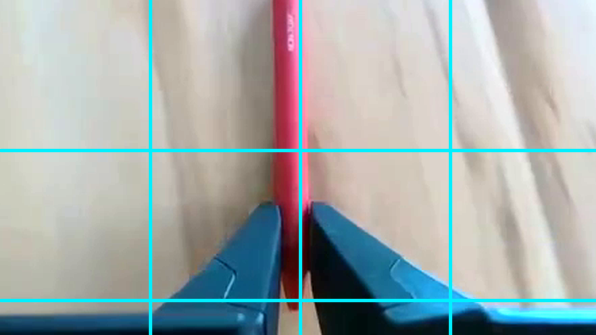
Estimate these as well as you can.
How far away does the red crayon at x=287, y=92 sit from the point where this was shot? The red crayon at x=287, y=92 is at a depth of 103 mm.
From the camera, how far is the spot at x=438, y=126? The camera is separated from the spot at x=438, y=126 by 116 mm.
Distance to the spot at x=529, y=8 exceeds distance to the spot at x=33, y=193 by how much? Along the optical axis, the spot at x=529, y=8 is offset behind the spot at x=33, y=193 by 30 mm.
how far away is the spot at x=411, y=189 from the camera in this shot Measured from the camera, the spot at x=411, y=189 is 113 mm away.
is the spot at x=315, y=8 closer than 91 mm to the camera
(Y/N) N
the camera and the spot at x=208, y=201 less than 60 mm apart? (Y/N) N
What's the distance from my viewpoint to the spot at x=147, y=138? The spot at x=147, y=138 lies at roughly 103 mm from the camera.
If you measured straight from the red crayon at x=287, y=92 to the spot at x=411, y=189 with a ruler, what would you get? The distance from the red crayon at x=287, y=92 to the spot at x=411, y=189 is 40 mm.
